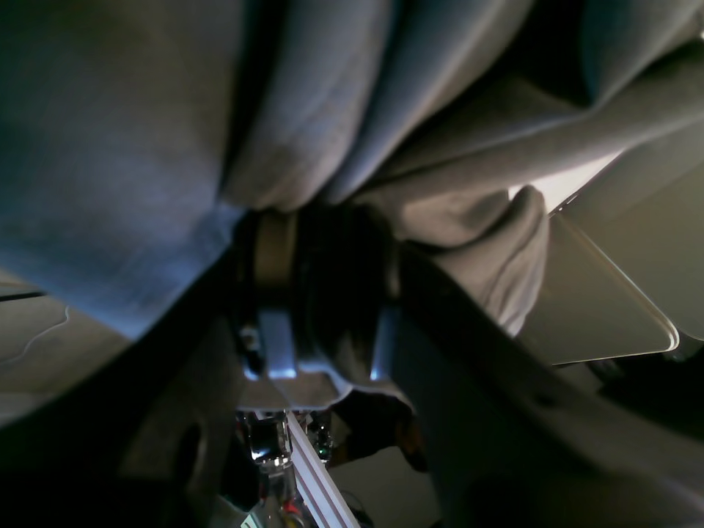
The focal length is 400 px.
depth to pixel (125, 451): 0.048 m.
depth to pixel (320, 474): 0.866 m.
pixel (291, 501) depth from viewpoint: 0.723 m.
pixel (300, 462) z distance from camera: 0.863 m.
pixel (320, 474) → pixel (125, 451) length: 0.926 m.
